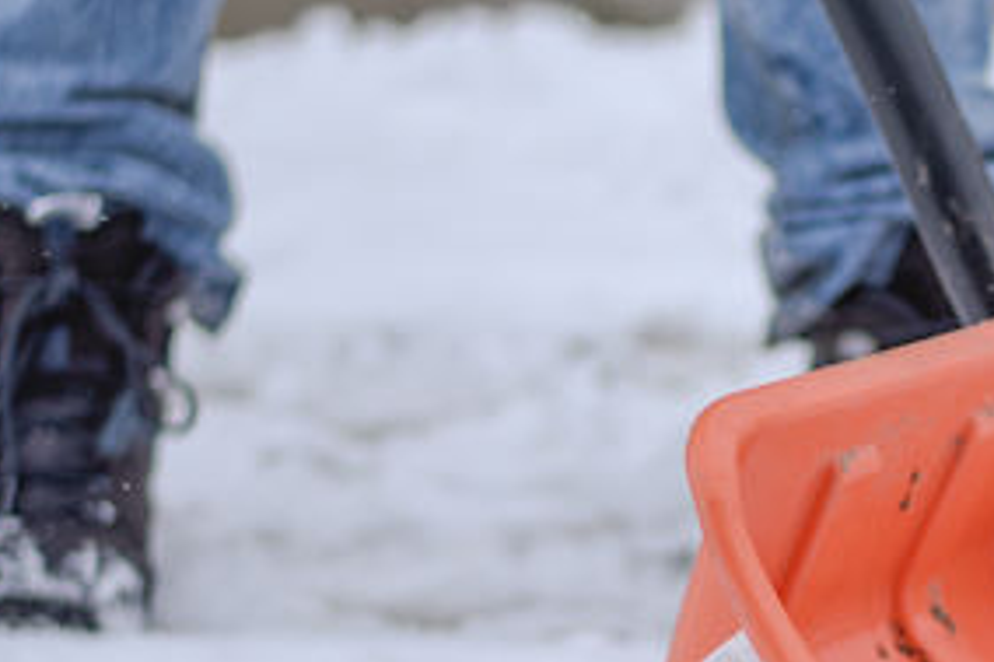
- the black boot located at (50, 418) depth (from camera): 1.75 meters
